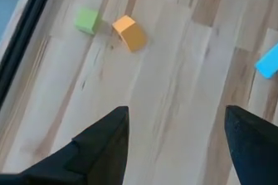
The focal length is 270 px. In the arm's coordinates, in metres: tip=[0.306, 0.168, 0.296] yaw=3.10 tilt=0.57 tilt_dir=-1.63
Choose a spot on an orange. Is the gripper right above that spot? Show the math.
Orange: at (127, 32)
Spot straight below the gripper: (161, 130)
Error right in the image ≈ -0.051 m
Error up in the image ≈ 0.145 m
Image right, in the arm's axes = (cos(yaw), sin(yaw)) = (cos(3.10), sin(3.10)) = (-0.999, 0.042)
Image up, in the arm's axes = (-sin(yaw), cos(yaw)) = (-0.042, -0.999)
Move = error right · image right + error up · image up = -0.051 · (-0.999, 0.042) + 0.145 · (-0.042, -0.999) = (0.045, -0.147) m
Target = tip + move = (0.306, 0.168) + (0.045, -0.147) = (0.351, 0.021) m
Length of the move = √(0.045² + (-0.147)²) = 0.154 m
Lined up (within 0.02 m)? 0.154 ≥ 0.02, so no
